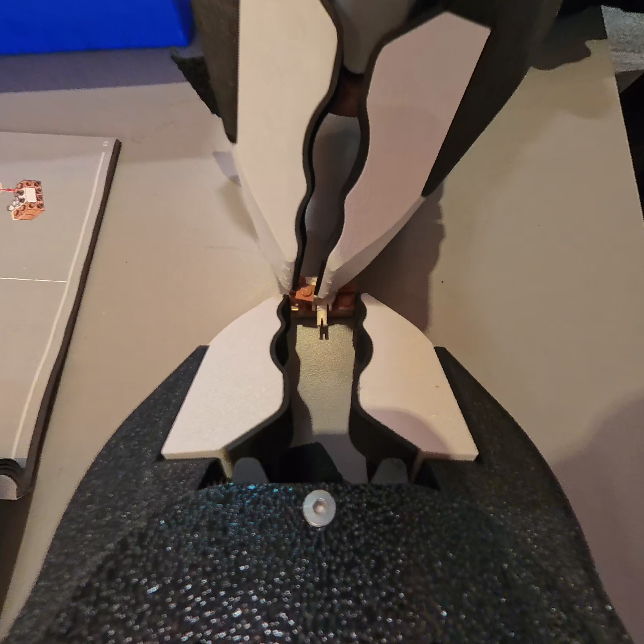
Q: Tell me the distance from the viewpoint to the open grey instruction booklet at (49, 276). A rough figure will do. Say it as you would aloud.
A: Six inches
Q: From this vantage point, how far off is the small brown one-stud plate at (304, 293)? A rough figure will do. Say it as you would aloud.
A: Five inches
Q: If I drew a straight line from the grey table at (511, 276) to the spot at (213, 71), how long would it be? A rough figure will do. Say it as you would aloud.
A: Seven inches
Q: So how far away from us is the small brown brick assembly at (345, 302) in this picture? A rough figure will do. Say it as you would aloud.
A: Five inches
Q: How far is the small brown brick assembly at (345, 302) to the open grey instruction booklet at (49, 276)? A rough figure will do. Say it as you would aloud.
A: Six inches
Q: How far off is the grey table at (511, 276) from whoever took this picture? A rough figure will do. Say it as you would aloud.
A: Six inches
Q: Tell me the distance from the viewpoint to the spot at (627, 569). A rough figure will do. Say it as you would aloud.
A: Five inches
